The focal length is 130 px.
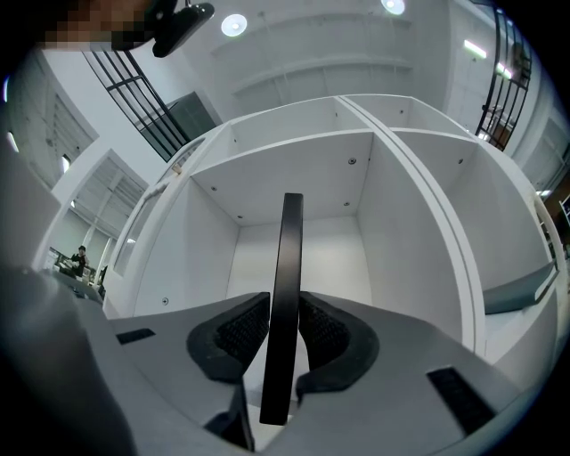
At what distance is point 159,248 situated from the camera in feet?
0.64

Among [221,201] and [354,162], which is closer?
[354,162]

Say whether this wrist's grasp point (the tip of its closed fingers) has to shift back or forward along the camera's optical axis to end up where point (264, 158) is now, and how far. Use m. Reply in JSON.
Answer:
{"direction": "forward", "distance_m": 0.134}

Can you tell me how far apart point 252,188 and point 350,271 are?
310 millimetres

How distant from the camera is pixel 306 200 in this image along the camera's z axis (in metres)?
0.34

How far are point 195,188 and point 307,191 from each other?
274 mm

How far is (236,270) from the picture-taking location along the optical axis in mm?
389

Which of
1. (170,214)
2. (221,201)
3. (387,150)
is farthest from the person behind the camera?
(221,201)

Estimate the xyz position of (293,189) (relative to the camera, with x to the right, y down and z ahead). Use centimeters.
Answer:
(2.1, -8.4, 30.6)

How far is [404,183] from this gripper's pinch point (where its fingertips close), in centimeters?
18.7

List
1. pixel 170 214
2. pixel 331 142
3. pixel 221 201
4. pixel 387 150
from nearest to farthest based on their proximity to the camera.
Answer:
pixel 387 150 < pixel 331 142 < pixel 170 214 < pixel 221 201

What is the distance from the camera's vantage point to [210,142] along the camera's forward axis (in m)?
0.34

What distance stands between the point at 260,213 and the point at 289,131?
346 mm

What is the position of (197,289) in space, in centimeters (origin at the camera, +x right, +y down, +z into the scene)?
(-20.1, 14.9, 26.1)

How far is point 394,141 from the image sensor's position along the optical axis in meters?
0.15

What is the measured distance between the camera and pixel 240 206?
36.9 cm

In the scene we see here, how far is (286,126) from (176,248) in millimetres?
527

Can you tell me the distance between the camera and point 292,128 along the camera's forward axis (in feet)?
1.47

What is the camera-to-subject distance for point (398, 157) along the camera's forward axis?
5.18 inches

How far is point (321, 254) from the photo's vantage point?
0.34 metres

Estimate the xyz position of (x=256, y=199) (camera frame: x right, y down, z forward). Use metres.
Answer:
(-0.072, -0.068, 0.342)

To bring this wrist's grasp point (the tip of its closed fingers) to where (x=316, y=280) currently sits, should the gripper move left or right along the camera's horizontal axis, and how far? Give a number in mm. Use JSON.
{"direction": "right", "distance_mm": 86}

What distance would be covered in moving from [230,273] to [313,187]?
1.129 feet

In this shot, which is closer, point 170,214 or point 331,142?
point 331,142

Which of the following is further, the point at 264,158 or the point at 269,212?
the point at 269,212

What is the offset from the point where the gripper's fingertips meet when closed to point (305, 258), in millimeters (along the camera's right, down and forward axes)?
(64, 36, 243)

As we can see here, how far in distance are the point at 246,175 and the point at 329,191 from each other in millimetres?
192
